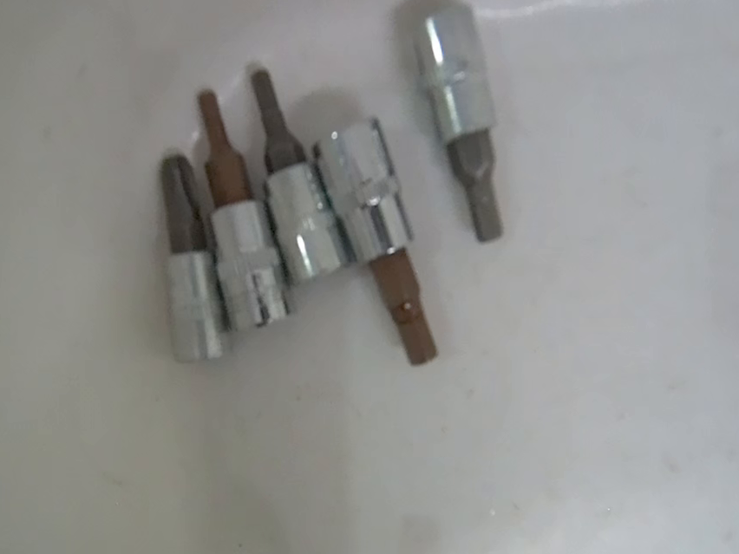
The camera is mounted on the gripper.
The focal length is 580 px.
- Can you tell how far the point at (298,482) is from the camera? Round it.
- About 4 inches.
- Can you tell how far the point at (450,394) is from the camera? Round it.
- About 4 inches.
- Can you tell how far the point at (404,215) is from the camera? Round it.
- About 4 inches.
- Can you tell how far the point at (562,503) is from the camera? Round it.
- About 4 inches.
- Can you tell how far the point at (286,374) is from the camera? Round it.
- About 4 inches.
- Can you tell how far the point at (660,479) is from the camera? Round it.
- About 4 inches.
